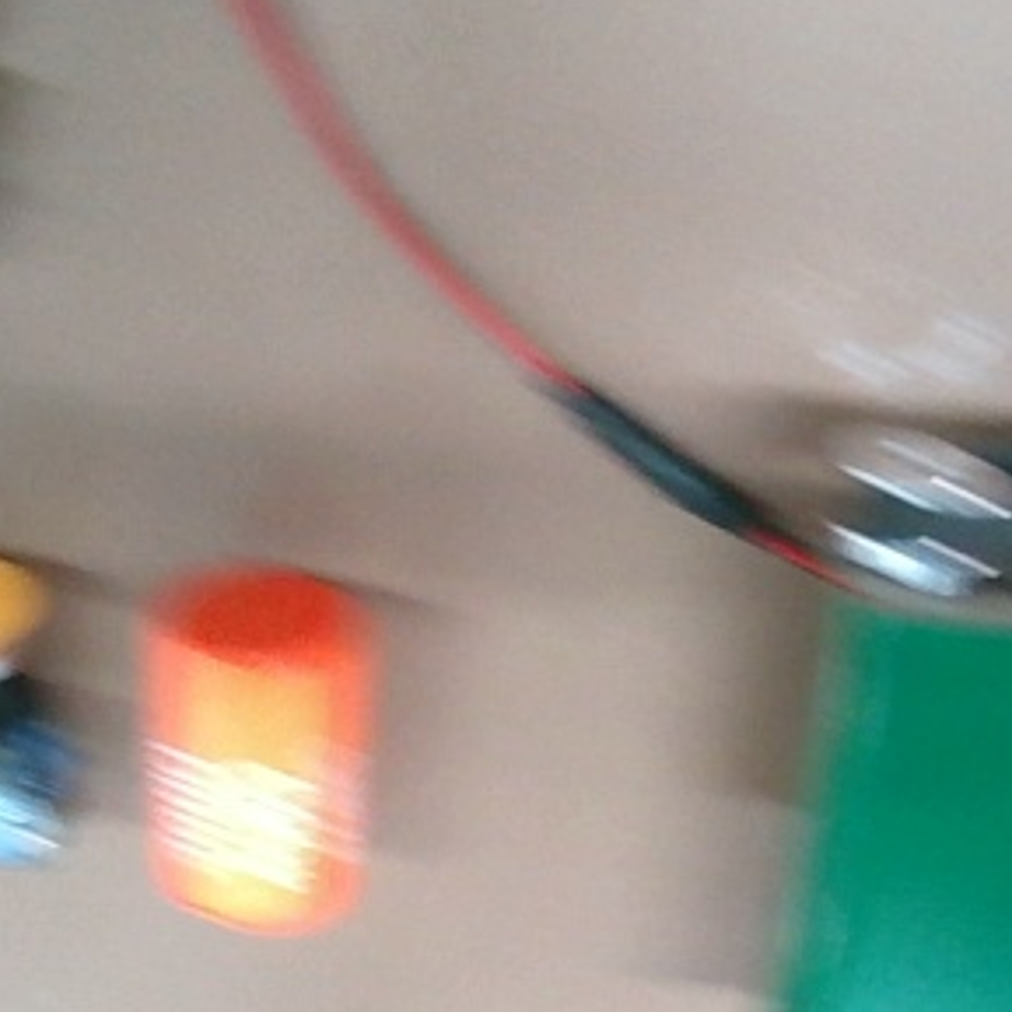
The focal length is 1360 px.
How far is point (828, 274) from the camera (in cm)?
30.2
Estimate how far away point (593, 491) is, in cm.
33.1
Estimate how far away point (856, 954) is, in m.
0.315
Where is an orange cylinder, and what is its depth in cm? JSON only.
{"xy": [257, 653], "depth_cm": 31.2}
